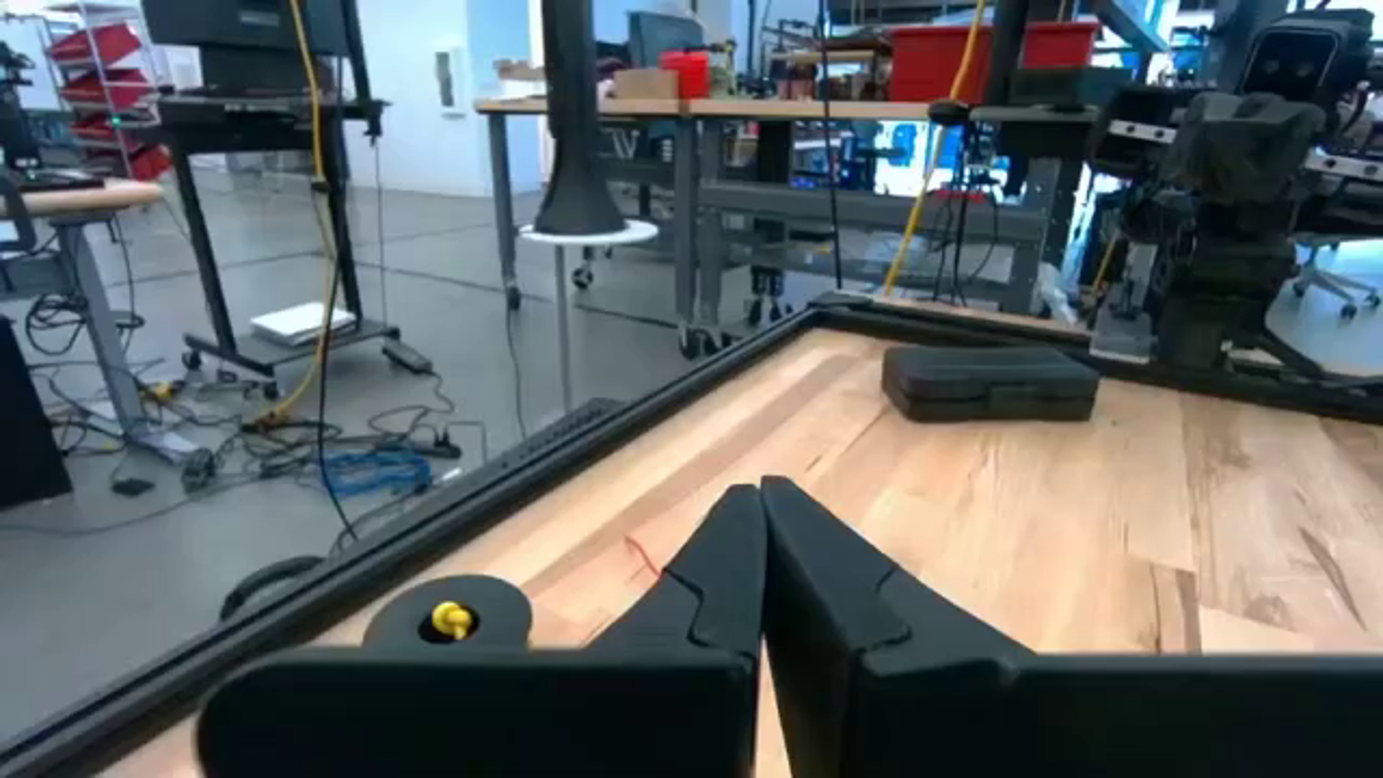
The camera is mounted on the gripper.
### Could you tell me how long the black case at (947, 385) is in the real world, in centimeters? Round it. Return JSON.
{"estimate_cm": 17}

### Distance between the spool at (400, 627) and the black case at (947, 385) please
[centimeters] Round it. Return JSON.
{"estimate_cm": 43}

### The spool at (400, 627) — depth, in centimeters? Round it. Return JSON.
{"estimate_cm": 29}

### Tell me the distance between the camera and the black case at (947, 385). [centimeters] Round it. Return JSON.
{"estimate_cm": 55}

